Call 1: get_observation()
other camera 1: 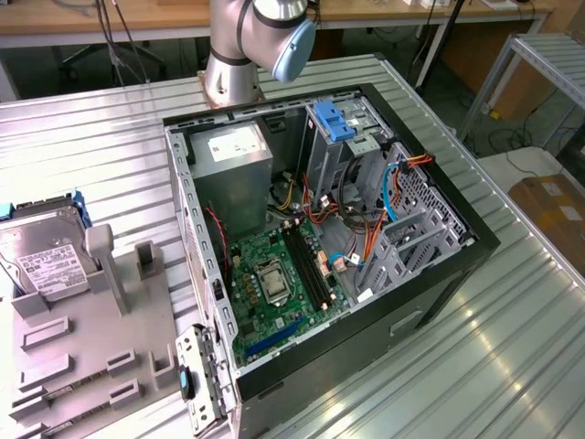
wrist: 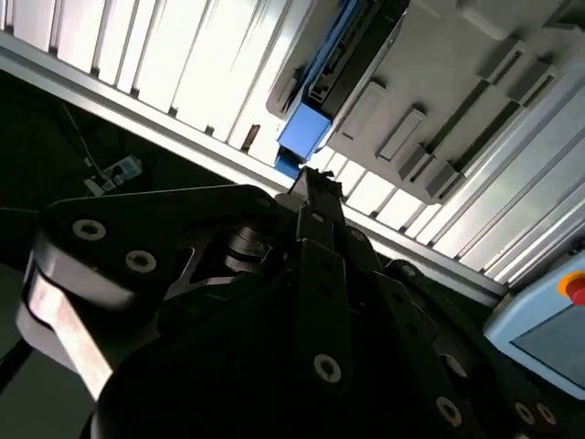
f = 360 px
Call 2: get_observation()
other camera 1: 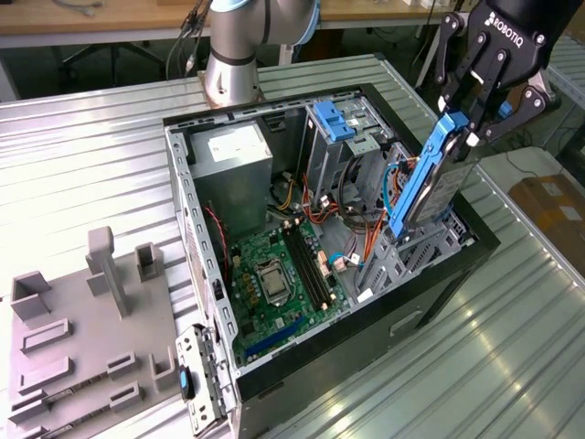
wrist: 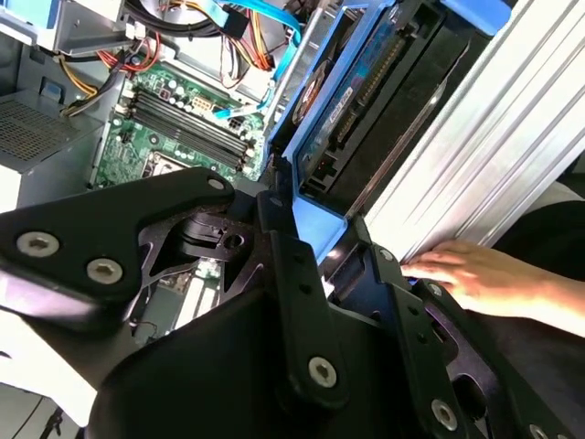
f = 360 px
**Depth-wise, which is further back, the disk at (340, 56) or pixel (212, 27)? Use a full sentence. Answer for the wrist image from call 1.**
For the disk at (340, 56) versus pixel (212, 27), the deeper object is pixel (212, 27).

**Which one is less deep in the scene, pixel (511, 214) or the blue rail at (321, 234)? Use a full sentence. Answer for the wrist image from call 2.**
Between pixel (511, 214) and the blue rail at (321, 234), the one that comes first in depth is the blue rail at (321, 234).

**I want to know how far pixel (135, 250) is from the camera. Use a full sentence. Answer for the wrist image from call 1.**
The photo places pixel (135, 250) at a depth of 0.073 meters.

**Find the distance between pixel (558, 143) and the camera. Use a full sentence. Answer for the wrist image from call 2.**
Pixel (558, 143) lies at roughly 0.431 meters from the camera.

